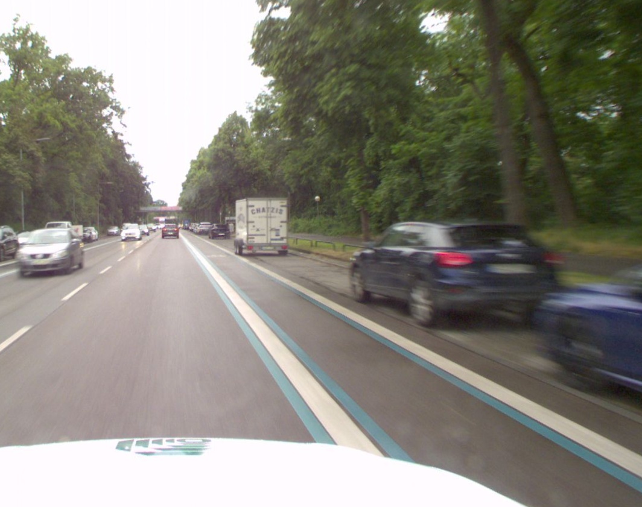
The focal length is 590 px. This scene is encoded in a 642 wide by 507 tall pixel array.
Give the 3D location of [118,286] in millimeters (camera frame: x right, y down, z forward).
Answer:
(-4636, 786, 12810)

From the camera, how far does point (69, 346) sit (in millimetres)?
6564

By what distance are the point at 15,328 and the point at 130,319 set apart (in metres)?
1.72

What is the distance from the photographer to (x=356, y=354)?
22.9 feet

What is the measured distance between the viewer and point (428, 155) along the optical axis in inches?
1305

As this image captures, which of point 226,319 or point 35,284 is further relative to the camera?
point 35,284

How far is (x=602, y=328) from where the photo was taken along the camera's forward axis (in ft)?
18.6

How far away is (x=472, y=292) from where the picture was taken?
8.58 metres

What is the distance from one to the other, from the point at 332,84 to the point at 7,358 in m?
16.5

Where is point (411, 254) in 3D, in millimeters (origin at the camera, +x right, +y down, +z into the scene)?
(1204, -10, 9429)

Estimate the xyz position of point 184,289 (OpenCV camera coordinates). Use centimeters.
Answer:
(-297, 80, 1247)

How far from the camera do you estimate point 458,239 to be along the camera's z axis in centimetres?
892

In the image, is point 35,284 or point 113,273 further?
point 113,273

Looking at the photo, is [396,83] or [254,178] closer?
[396,83]

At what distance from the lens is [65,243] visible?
17006 mm

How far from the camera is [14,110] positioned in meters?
44.2

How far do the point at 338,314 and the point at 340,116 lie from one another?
14.0m

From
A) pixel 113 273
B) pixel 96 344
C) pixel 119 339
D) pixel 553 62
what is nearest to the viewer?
pixel 96 344

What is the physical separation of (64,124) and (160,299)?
40704mm

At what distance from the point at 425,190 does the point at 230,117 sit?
31.3 m

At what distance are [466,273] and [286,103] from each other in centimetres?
1546

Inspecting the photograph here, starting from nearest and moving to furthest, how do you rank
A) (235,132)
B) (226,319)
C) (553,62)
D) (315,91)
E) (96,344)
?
(96,344)
(226,319)
(553,62)
(315,91)
(235,132)

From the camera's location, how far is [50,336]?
23.1 feet
